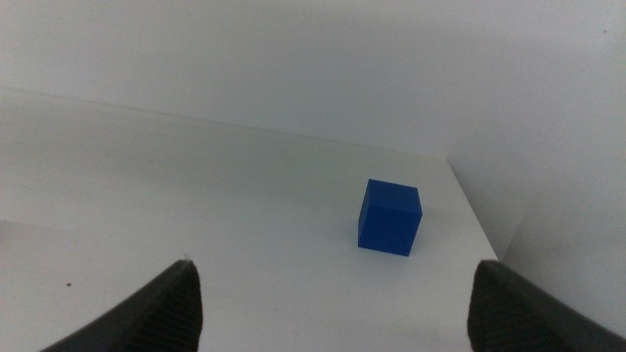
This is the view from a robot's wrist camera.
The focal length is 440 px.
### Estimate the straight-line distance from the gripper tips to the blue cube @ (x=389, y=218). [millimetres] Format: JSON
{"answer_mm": 288}

